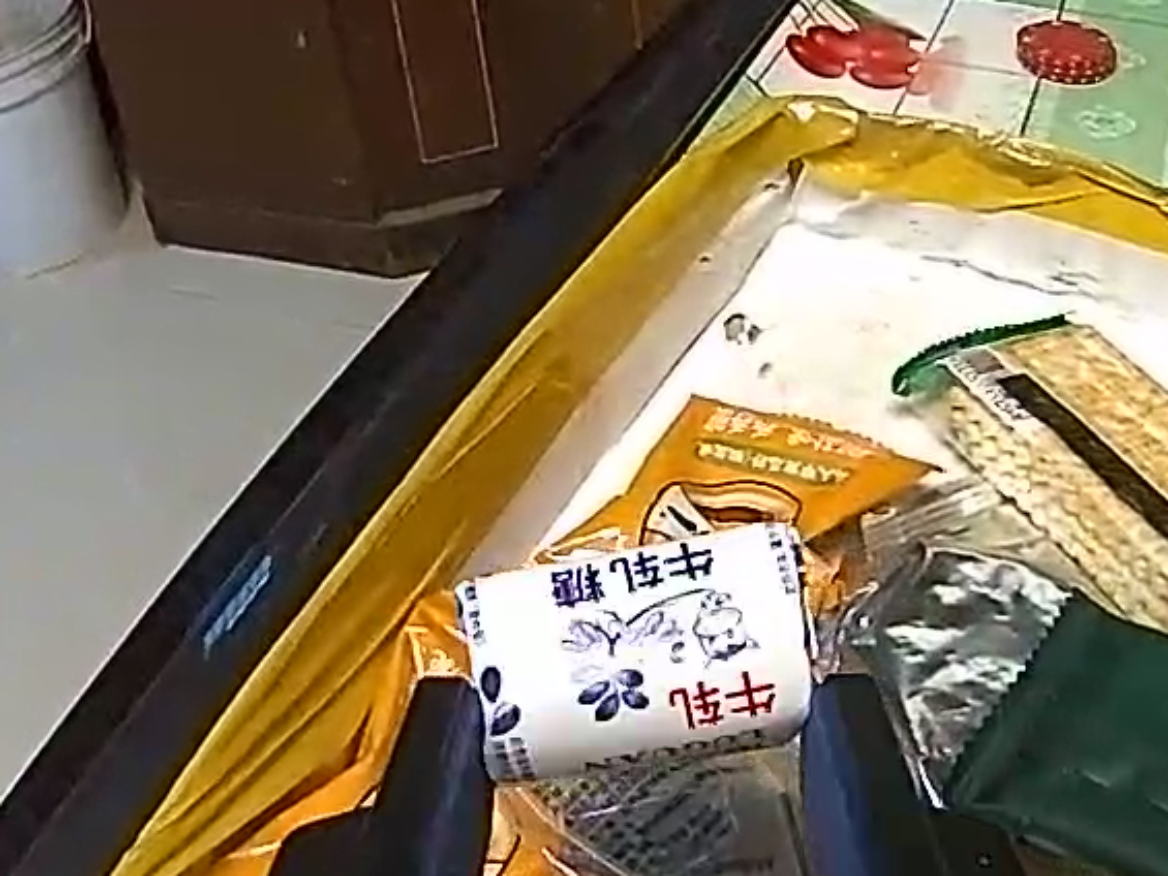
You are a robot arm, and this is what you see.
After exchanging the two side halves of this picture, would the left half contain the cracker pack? yes
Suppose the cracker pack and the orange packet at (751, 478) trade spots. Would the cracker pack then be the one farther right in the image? no
